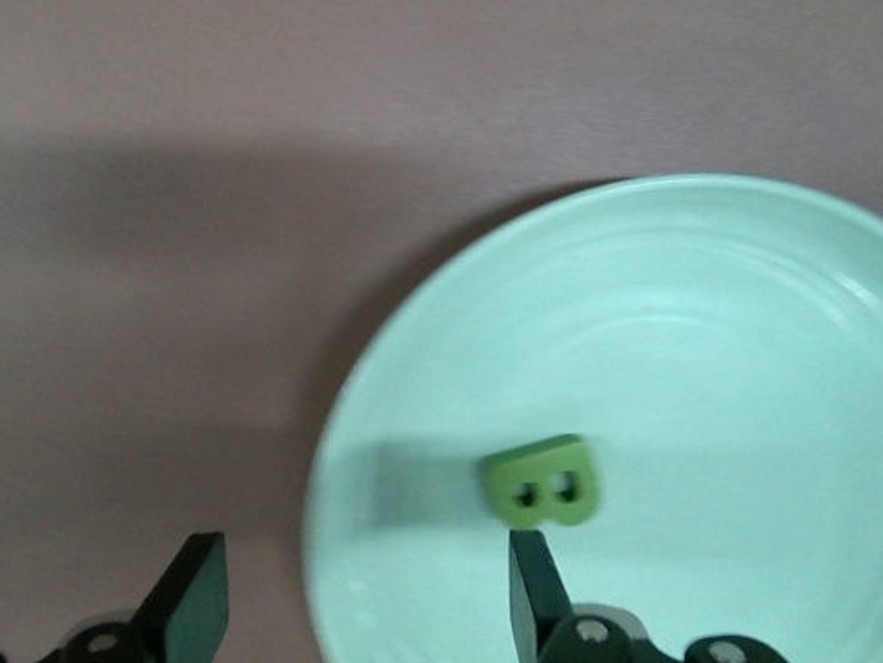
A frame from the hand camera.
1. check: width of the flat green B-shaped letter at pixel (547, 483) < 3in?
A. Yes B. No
A.
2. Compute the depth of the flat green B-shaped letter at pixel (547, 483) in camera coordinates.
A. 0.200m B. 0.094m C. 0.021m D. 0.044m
A.
